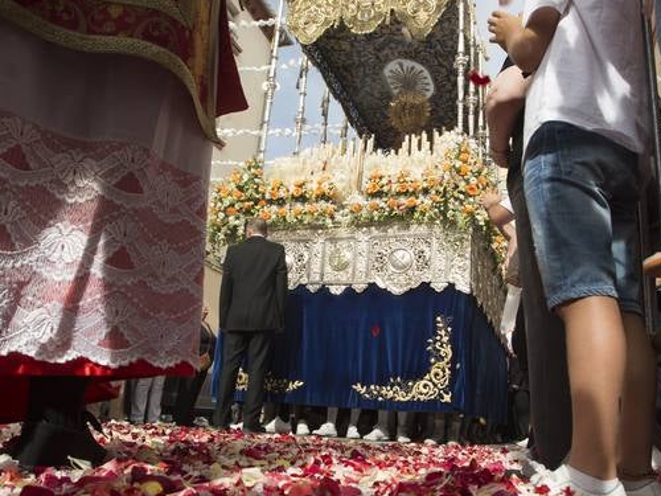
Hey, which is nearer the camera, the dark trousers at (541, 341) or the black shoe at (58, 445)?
black shoe
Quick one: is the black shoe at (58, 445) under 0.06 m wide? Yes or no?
no
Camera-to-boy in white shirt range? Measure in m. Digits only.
1.80
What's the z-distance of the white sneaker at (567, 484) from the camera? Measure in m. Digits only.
1.68
